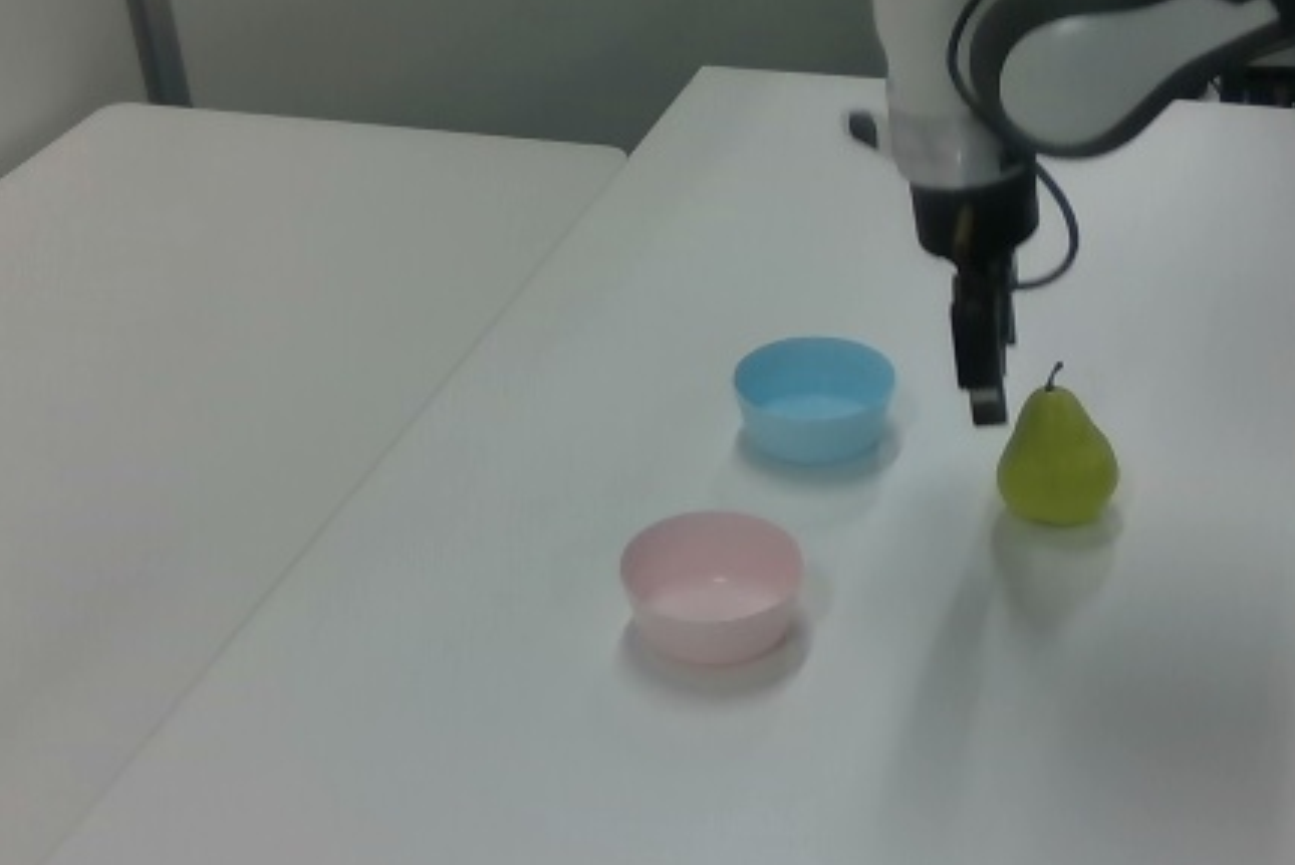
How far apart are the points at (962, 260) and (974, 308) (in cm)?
3.5
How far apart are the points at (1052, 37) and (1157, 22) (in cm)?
5.0
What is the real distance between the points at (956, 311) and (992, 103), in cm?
17.6
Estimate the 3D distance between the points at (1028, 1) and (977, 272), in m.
0.225
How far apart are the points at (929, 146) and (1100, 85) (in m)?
0.163
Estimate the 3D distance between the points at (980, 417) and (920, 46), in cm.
24.6
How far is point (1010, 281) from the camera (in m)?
1.140
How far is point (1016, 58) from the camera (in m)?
0.927
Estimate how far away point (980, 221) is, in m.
1.099
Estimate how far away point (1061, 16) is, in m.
0.911
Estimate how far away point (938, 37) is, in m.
1.023
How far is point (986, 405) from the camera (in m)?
1.159
